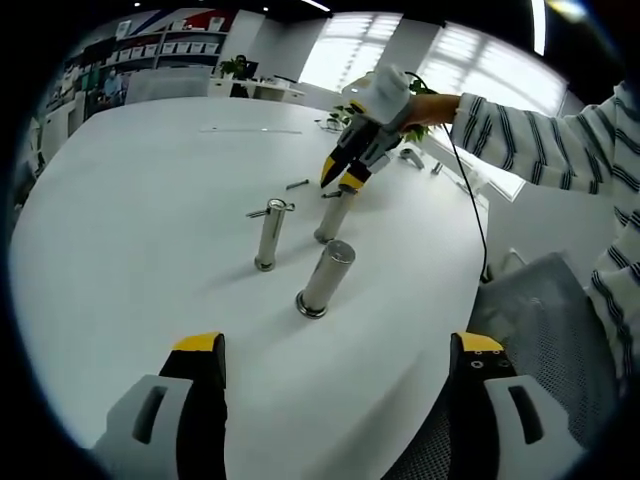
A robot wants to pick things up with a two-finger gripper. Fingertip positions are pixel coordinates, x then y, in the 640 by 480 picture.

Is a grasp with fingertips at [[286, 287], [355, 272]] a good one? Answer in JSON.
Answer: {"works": true}

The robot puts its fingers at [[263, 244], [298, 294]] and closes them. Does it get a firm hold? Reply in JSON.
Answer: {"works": false, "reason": "slips"}

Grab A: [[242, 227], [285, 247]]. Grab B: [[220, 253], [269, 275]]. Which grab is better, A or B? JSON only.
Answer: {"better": "A", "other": "misses"}

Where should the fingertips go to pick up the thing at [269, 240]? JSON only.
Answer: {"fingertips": [[253, 222], [285, 252]]}

